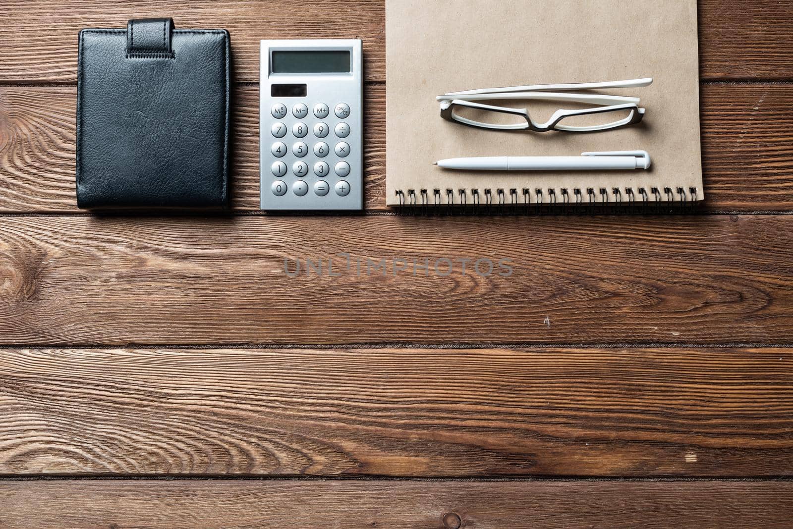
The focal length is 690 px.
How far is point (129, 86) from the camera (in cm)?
45.6
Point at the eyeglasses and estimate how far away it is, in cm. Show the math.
Position in the image: (553, 92)
Opposite edges: (442, 108), (643, 108)
Apparent size = 643 - 442 = 201 px
Physical size: about 13.4 cm
Distance = focal length * physical size / apparent size = 690 * 13.4 / 201 = 46.0 cm
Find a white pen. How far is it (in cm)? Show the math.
Position in the image: (553, 161)
Opposite edges: (435, 165), (648, 160)
Apparent size = sqrt((648 - 435)^2 + (165 - 160)^2) = 213 px
Physical size: about 14.0 cm
Distance = focal length * physical size / apparent size = 690 * 14.0 / 213 = 45.4 cm
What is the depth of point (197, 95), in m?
0.456
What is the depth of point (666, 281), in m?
0.458
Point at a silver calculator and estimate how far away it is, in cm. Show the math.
Position in the image: (311, 124)
Opposite edges: (311, 40), (311, 210)
Apparent size = 210 - 40 = 170 px
Physical size: about 11.3 cm
Distance = focal length * physical size / apparent size = 690 * 11.3 / 170 = 45.9 cm
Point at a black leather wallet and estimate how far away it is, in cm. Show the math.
Position in the image: (152, 116)
Opposite edges: (150, 207), (155, 18)
Apparent size = sqrt((155 - 150)^2 + (207 - 18)^2) = 189 px
Physical size: about 12.5 cm
Distance = focal length * physical size / apparent size = 690 * 12.5 / 189 = 45.6 cm
